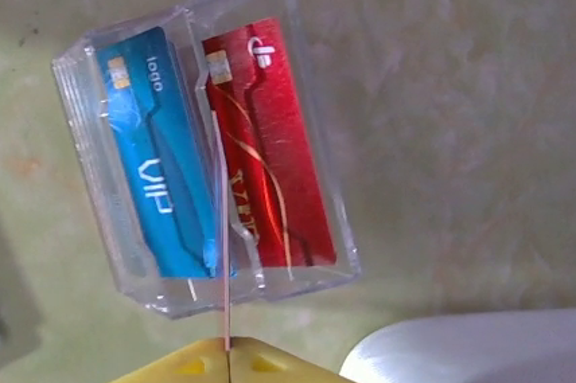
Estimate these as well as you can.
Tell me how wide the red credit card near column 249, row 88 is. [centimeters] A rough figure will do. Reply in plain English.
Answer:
I'd put it at 3 cm.
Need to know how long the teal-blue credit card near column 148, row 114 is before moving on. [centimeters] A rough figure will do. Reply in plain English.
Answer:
About 9 cm.
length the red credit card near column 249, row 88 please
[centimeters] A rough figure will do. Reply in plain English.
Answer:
About 8 cm.
